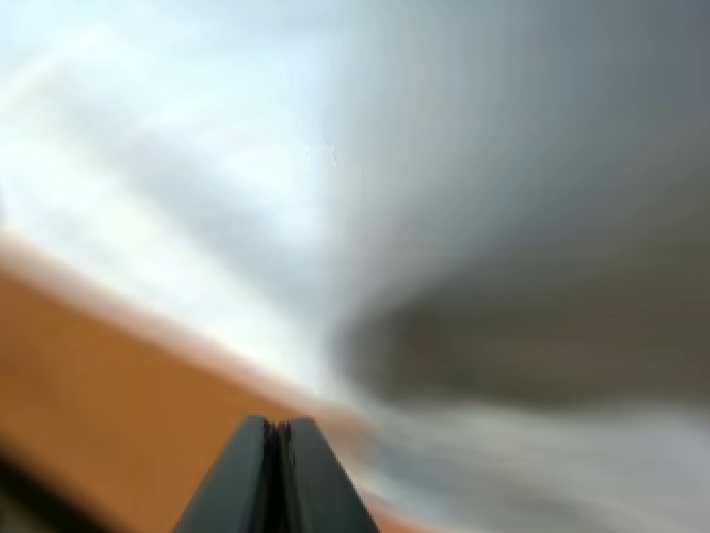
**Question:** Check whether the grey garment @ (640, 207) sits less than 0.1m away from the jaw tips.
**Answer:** Yes

